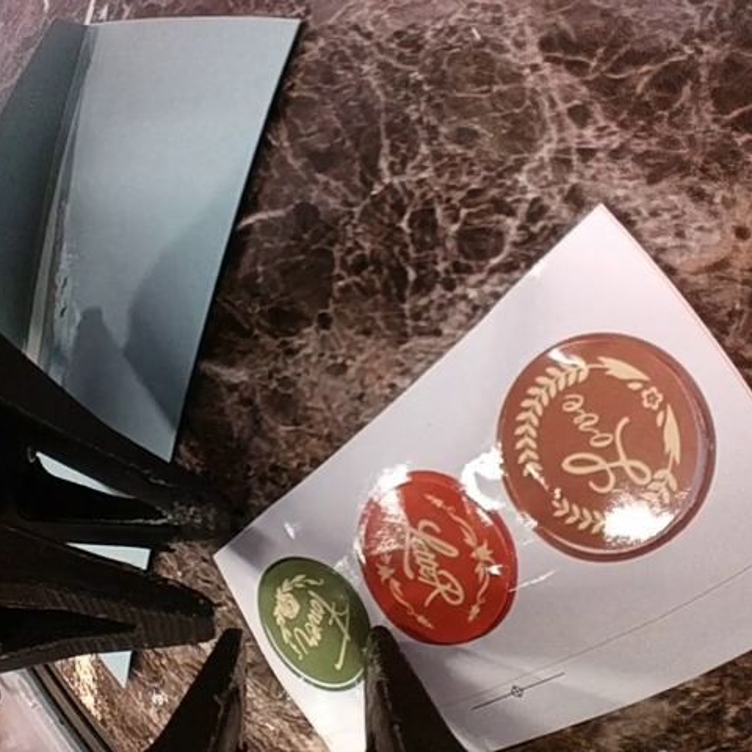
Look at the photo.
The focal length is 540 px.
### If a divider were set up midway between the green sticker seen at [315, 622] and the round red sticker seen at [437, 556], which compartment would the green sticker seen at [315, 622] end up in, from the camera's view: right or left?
Left

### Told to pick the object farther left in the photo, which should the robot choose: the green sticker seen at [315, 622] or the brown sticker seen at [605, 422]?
The green sticker

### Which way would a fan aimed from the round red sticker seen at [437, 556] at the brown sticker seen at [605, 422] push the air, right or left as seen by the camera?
Right

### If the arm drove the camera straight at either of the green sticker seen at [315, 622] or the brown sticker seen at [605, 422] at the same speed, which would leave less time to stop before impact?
The brown sticker

